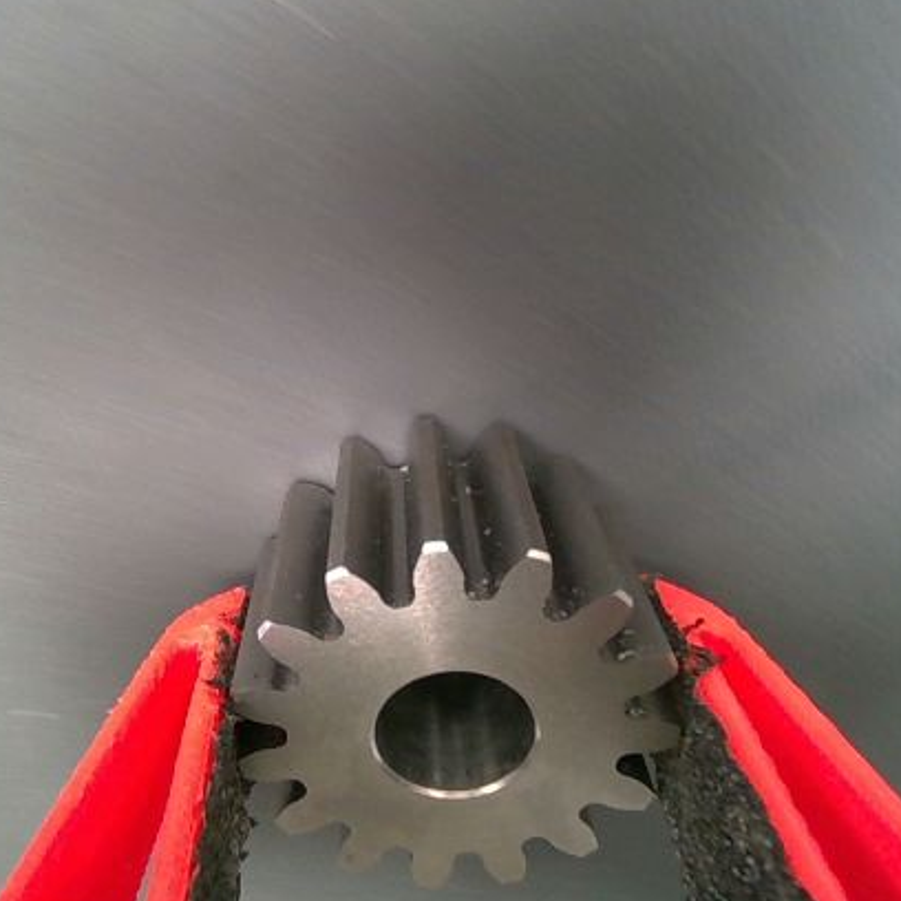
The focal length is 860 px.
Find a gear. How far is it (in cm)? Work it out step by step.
Location: (456, 654)
Edge pixels: (240, 658), (668, 644)
Span in pixels = sqrt((668 - 240)^2 + (658 - 644)^2) = 428 px
True span ≈ 3.9 cm
Depth = focal length * true span / span in pixels = 860 * 3.9 / 428 = 7.8 cm
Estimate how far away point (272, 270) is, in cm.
8.5
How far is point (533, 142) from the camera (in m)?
0.08
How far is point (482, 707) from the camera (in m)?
0.09
